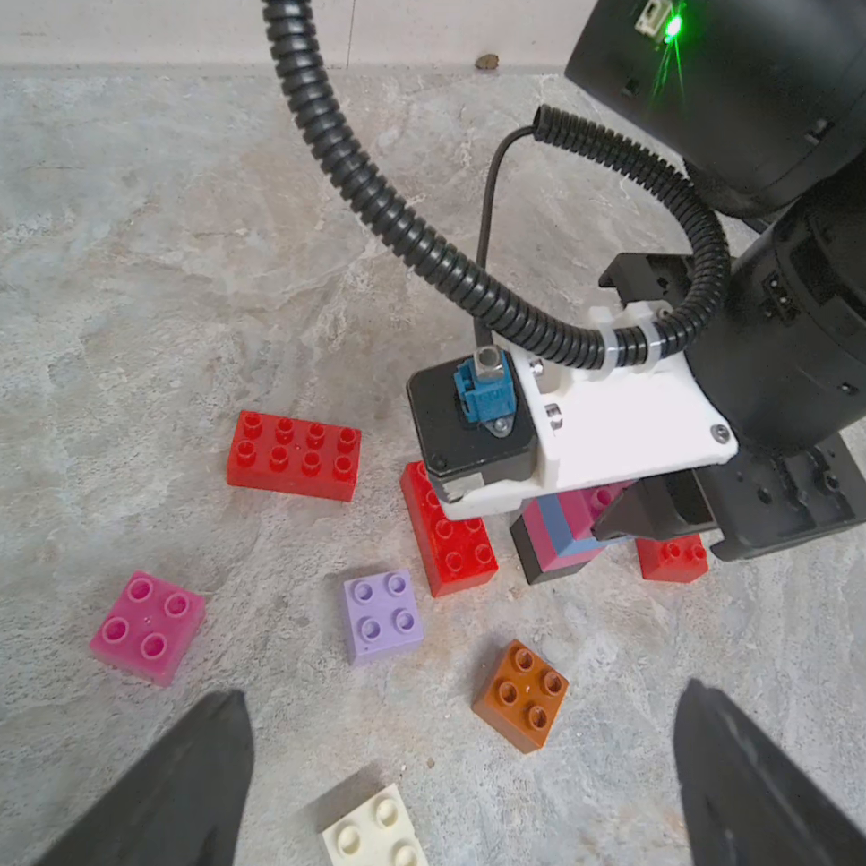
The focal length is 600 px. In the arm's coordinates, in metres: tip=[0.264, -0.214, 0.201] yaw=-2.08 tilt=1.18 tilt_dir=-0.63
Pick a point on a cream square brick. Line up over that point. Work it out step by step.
Cream square brick: at (376, 833)
Spot straight below the gripper: (334, 819)
Gap right in the picture ≈ 0.016 m
Gap up in the picture ≈ -0.004 m
Picture right, in the arm's axes = (cos(yaw), sin(yaw)) = (cos(-2.08), sin(-2.08)) = (-0.487, -0.873)
Picture up, in the arm's axes = (-sin(yaw), cos(yaw)) = (0.873, -0.487)
Move = gap right · picture right + gap up · picture up = 0.016 · (-0.487, -0.873) + (-0.004) · (0.873, -0.487) = (-0.011, -0.012) m
Target = tip + move = (0.264, -0.214) + (-0.011, -0.012) = (0.253, -0.226) m
Length of the move = √((-0.011)² + (-0.012)²) = 0.016 m
Lined up before the move (within 0.02 m)? 0.016 < 0.02, so yes
